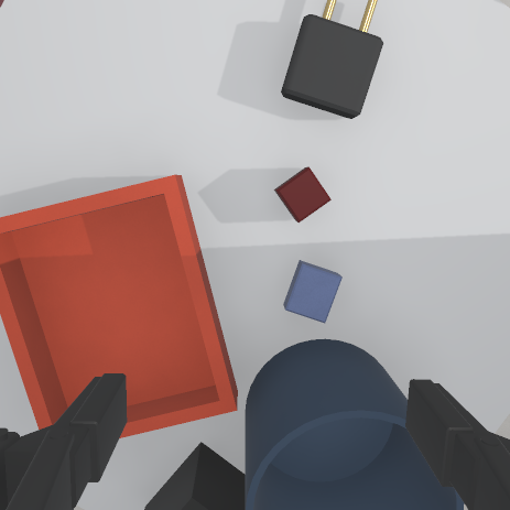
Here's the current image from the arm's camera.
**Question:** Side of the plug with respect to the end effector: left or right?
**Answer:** right

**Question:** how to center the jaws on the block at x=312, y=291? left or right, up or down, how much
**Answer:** right by 0.027 metres and up by 0.017 metres

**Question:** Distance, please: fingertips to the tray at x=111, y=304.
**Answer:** approx. 0.129 metres

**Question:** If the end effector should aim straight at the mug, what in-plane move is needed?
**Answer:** right by 0.045 metres and down by 0.081 metres

